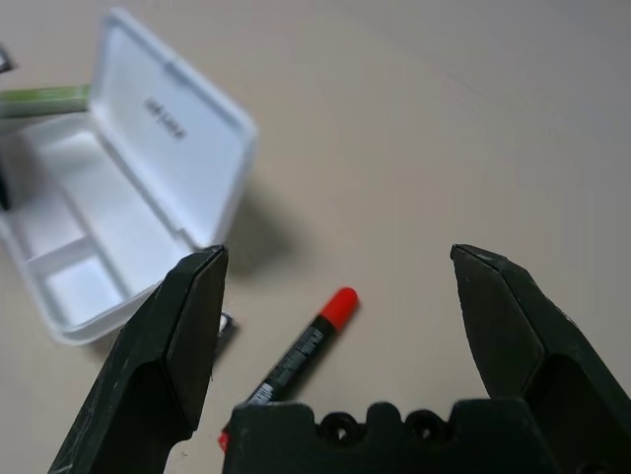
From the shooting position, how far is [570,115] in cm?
44.4

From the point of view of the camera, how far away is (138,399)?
70 millimetres

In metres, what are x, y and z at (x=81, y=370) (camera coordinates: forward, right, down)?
(0.224, -0.134, 0.078)

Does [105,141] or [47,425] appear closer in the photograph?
[47,425]

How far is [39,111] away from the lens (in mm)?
360

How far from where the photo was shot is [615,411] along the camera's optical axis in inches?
2.50

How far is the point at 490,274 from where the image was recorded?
9.7 centimetres

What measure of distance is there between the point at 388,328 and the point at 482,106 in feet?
1.012

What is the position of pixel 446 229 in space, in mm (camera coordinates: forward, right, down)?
(317, 111, -6)

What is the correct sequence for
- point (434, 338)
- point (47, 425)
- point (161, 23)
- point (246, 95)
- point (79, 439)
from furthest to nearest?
1. point (161, 23)
2. point (246, 95)
3. point (434, 338)
4. point (47, 425)
5. point (79, 439)

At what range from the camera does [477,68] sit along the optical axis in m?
0.489

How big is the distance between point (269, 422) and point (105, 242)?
25.7 centimetres

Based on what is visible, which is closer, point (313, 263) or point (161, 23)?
point (313, 263)

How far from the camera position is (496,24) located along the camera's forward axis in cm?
58.2

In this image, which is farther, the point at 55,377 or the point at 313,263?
the point at 313,263

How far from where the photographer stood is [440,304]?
274 mm

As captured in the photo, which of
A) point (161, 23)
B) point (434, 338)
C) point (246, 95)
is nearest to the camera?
point (434, 338)

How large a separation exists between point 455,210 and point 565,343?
0.269m

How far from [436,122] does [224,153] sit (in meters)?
0.268

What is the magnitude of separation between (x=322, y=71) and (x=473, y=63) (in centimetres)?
20.6

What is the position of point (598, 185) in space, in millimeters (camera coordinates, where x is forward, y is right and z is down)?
(372, 280, -50)

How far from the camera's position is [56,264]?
0.260 metres

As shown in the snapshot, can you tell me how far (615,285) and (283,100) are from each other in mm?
338
